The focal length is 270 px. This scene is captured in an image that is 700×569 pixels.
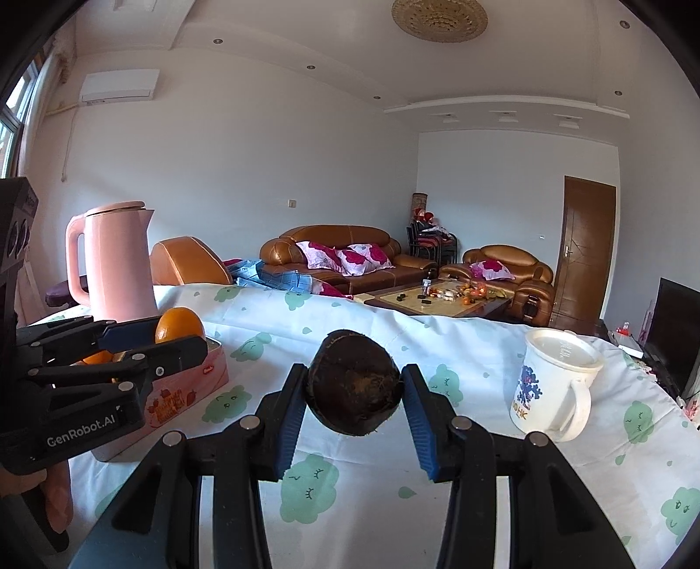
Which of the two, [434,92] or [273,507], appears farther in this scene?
[434,92]

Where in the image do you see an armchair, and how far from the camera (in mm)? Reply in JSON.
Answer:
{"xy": [511, 264], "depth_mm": 3154}

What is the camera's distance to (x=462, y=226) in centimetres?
399.8

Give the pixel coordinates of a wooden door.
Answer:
[584, 245]

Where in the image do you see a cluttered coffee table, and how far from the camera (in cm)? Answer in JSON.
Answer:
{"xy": [438, 302], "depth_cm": 176.8}

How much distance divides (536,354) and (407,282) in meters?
2.898

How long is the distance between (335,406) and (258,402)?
19.9 centimetres

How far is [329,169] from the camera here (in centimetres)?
309.0

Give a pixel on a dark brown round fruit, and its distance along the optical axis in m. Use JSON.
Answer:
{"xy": [355, 388], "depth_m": 0.103}

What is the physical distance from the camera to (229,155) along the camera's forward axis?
2.182 meters

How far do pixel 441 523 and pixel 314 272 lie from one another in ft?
7.183

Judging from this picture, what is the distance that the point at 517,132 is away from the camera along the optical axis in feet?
9.912

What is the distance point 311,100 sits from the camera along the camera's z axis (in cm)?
260.3

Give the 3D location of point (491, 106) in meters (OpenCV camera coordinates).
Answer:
(1.880, -2.662, 2.584)

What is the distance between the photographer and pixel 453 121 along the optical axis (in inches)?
132.75

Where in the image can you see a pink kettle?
(118,263)

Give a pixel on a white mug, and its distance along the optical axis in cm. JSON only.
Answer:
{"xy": [554, 388], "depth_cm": 19.0}

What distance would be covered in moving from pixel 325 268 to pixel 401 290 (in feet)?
2.561

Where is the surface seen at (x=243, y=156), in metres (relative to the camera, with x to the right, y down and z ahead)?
(-1.120, -1.481, 2.299)

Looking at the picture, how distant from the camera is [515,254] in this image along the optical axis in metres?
3.193

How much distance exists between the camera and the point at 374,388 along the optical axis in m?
0.105

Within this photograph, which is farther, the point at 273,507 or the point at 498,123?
the point at 498,123

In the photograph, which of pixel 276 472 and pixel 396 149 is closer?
pixel 276 472
